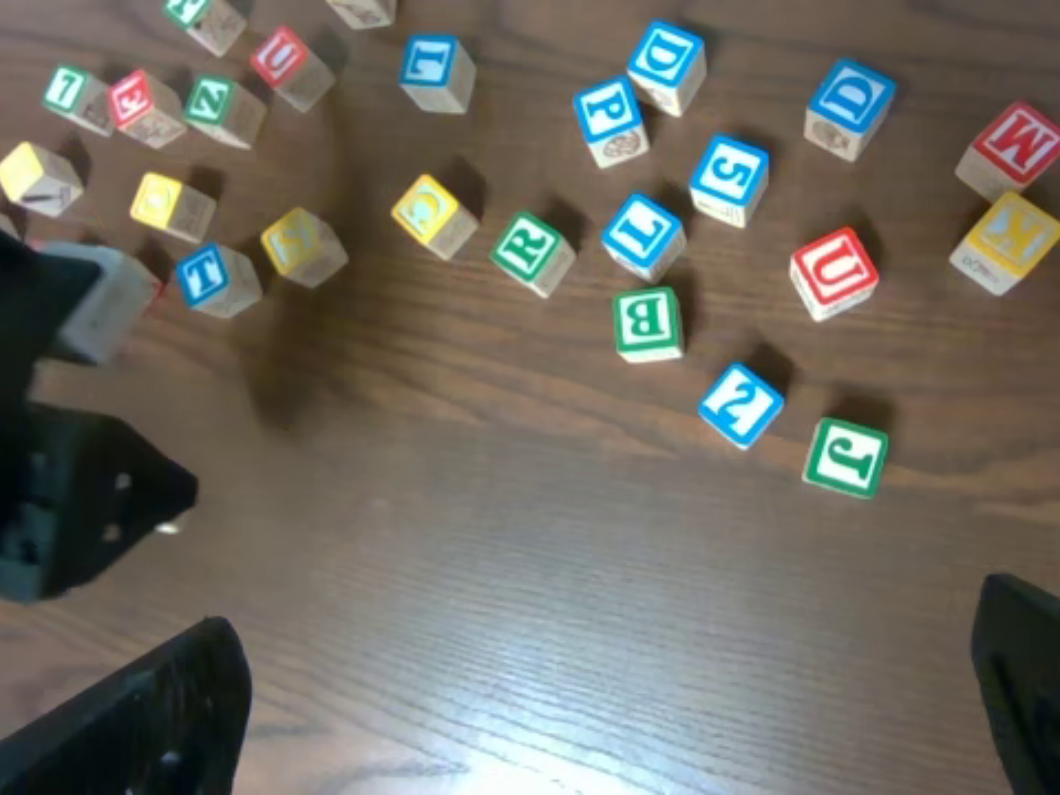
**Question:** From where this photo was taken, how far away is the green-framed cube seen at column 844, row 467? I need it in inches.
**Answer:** about 12.5 in

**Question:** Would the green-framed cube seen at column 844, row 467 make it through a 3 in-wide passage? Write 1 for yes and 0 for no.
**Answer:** 1

